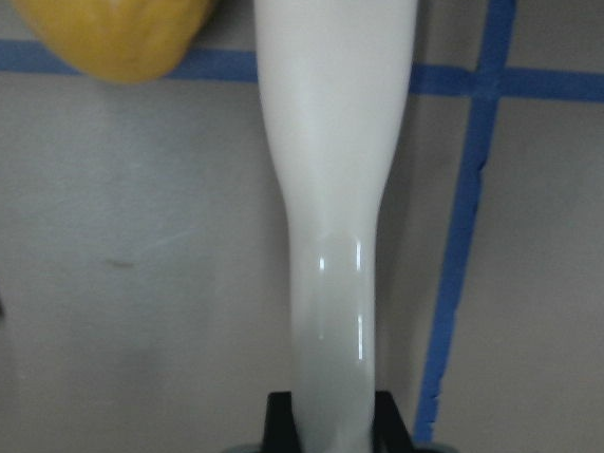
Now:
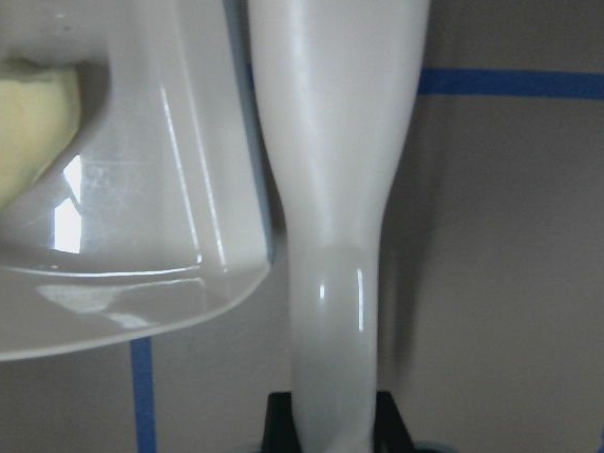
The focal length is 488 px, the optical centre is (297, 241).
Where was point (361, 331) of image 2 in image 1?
moved
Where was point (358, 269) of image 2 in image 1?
moved
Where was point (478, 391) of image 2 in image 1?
hidden
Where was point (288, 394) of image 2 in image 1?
on the gripper
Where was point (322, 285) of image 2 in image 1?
moved
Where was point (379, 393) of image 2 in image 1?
on the gripper
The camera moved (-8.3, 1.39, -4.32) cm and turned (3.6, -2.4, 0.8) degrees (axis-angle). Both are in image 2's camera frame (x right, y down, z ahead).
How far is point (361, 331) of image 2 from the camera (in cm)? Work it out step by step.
In image 1: it moved, so can't triangulate
Estimated depth ≈ 13.3 cm
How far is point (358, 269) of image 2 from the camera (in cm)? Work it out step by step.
In image 1: it moved, so can't triangulate
Estimated depth ≈ 13.2 cm
